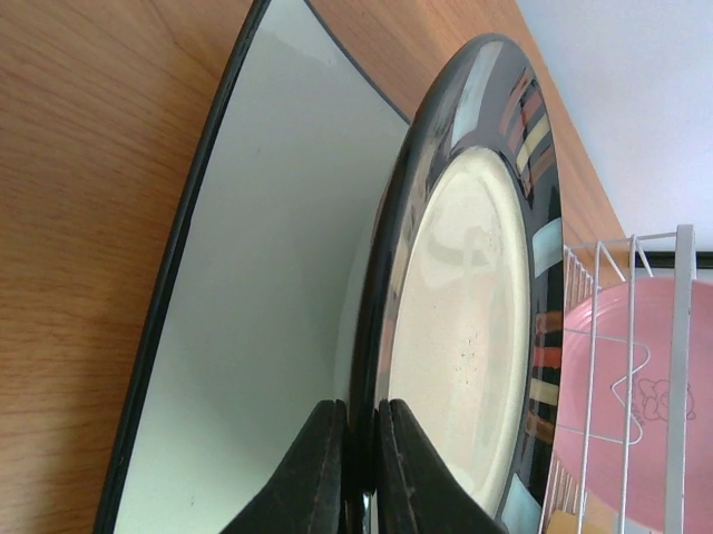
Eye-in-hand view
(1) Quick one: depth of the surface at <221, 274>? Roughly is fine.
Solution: I'd say 6 inches.
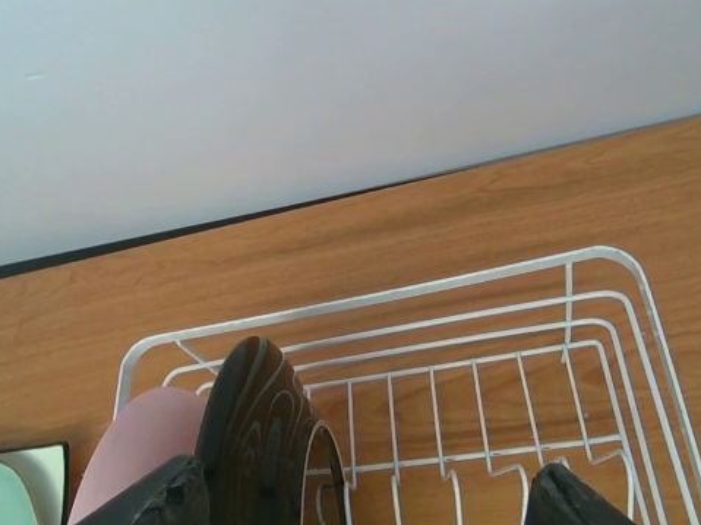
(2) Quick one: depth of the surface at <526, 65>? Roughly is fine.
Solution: I'd say 16 inches.
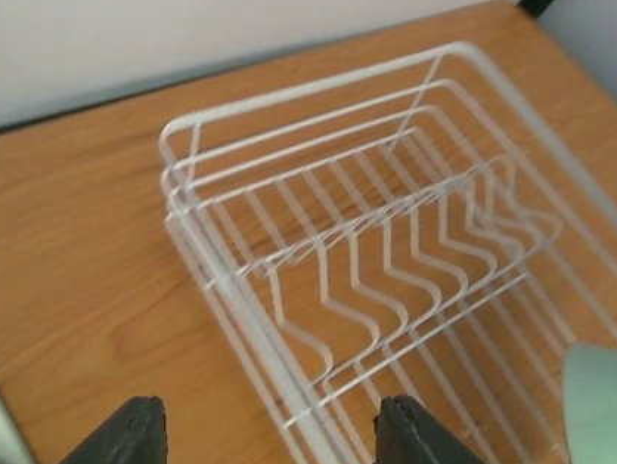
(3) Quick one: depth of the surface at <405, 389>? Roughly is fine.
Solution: I'd say 18 inches.
